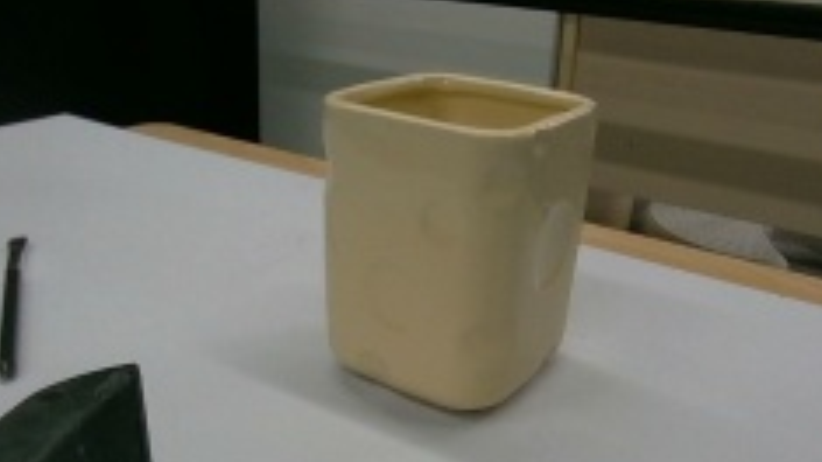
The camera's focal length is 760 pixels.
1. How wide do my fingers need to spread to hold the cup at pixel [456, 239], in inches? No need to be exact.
approx. 4 inches
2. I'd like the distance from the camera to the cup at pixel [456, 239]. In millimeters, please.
approx. 249 millimeters
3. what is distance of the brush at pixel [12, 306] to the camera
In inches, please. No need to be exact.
approx. 14 inches
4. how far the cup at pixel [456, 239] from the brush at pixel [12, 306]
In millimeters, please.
approx. 220 millimeters
